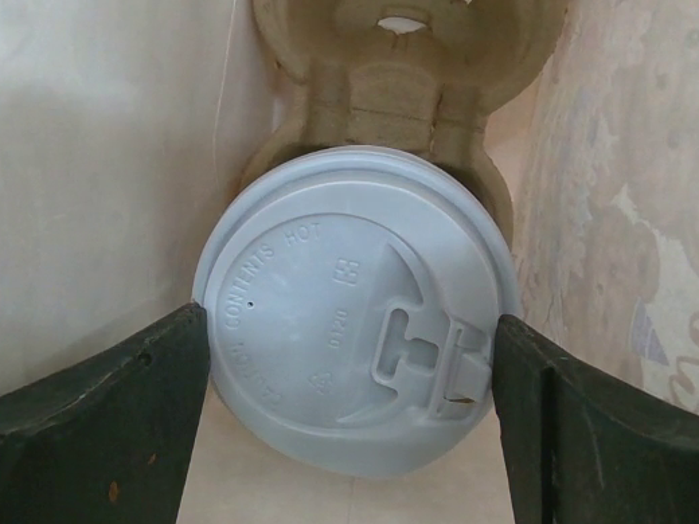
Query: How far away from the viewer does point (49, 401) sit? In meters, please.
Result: 0.089 m
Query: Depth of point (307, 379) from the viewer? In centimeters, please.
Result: 14.9 cm
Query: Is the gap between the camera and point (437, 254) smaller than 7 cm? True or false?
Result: False
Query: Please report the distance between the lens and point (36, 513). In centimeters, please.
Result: 7.6 cm
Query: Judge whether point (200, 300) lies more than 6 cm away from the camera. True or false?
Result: True
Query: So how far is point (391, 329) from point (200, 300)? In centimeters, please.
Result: 4.9 cm
